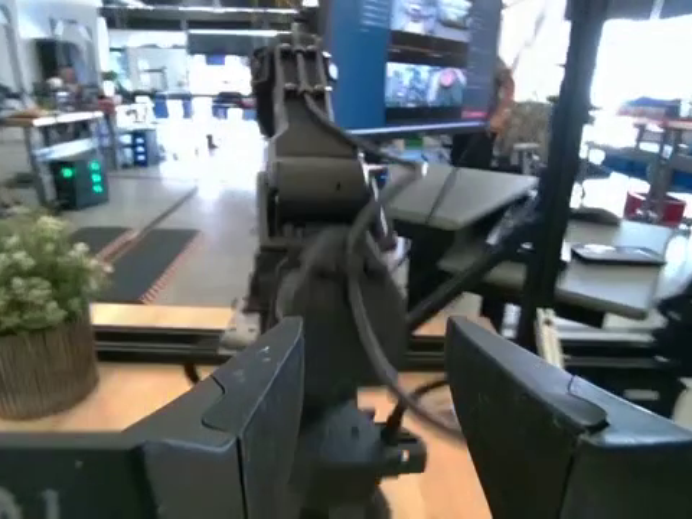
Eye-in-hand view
**Question:** Tell me the distance between the camera and pixel (x=2, y=107). In m, please. Digits only.
**Answer:** 3.97

**Question:** What's the range from the camera to pixel (x=15, y=91), in m? Digits only.
**Answer:** 4.29

**Question:** What's the depth to pixel (x=472, y=97), in m? Digits only.
**Answer:** 1.31

**Question:** Give me the depth of pixel (x=420, y=379). In m, please. Digits only.
**Answer:** 0.66

**Question:** quick q: pixel (x=635, y=297) under 1.2 metres from the cam?
**Answer:** yes

**Question:** What's the 3D distance pixel (x=2, y=107) to pixel (x=420, y=379), in m? Digits only.
**Answer:** 4.79

**Question:** Pixel (x=359, y=113) to pixel (x=635, y=297), how far, in m? Digits only.
**Answer:** 0.62

**Question:** Determine whether pixel (x=472, y=22) is positioned at a distance of less than 0.51 metres from the camera.
**Answer:** no

